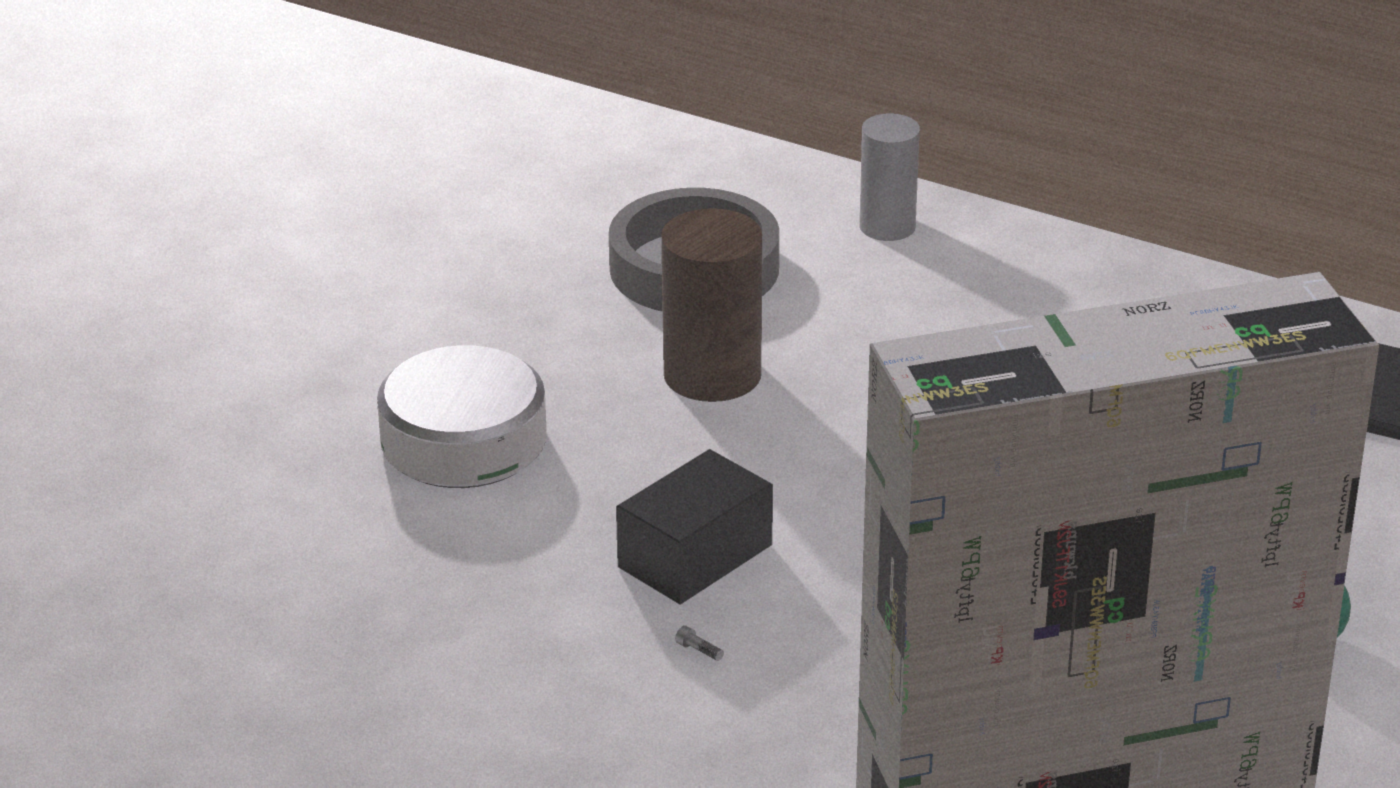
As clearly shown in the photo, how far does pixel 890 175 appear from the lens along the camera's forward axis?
1713 millimetres

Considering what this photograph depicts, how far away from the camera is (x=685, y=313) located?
1581mm

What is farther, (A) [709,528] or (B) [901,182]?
(B) [901,182]

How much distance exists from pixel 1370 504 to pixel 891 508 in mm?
458

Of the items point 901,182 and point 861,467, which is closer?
point 861,467

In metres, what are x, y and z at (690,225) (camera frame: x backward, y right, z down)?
(-1.588, -0.005, -0.087)

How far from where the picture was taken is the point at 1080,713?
47.76 inches

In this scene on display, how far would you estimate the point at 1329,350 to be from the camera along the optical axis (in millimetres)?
1143

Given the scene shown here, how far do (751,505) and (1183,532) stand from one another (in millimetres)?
344

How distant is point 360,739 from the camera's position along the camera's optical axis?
139.1 cm

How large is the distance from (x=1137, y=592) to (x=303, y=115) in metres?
0.825

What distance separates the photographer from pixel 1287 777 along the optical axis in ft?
4.152

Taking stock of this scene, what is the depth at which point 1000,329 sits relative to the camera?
115.6 cm

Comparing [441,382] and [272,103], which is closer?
[441,382]

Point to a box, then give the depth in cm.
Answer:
[694, 526], 145.6 cm

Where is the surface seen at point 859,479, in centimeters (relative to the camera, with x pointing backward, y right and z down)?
(-155.2, 8.0, 4.3)

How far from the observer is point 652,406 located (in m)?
1.605

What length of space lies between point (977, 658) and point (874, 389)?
115 mm
